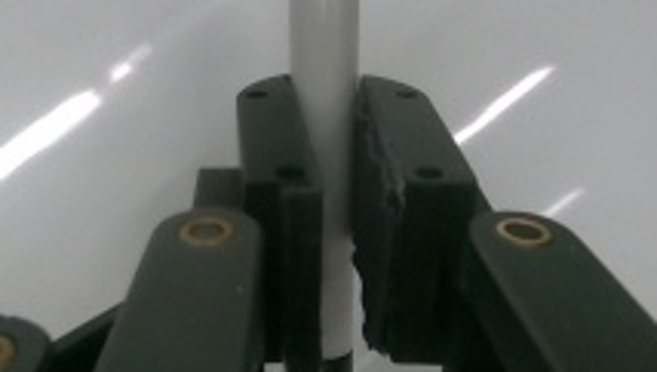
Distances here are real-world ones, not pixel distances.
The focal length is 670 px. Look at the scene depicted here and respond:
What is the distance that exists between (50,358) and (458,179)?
0.052 meters

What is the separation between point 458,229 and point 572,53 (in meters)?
0.084

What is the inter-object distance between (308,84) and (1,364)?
0.063 m

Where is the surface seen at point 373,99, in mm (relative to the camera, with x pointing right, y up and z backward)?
(7, 13, -106)

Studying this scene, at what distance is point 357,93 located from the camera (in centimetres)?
11.2

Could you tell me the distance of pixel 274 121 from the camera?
102 millimetres

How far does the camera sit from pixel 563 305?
0.226 ft

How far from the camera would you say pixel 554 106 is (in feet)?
0.498

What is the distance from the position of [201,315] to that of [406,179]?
32 millimetres

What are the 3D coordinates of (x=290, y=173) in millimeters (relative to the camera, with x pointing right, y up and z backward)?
(-5, 2, -89)

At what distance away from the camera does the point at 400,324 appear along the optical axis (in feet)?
0.297

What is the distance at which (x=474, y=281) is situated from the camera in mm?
78

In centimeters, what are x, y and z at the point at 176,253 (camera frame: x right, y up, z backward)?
(-1.7, -0.8, -7.5)

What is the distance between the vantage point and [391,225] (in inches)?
3.45

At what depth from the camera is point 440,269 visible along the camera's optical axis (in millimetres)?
88

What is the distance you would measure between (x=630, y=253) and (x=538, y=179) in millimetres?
28

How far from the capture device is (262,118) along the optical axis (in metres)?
0.102
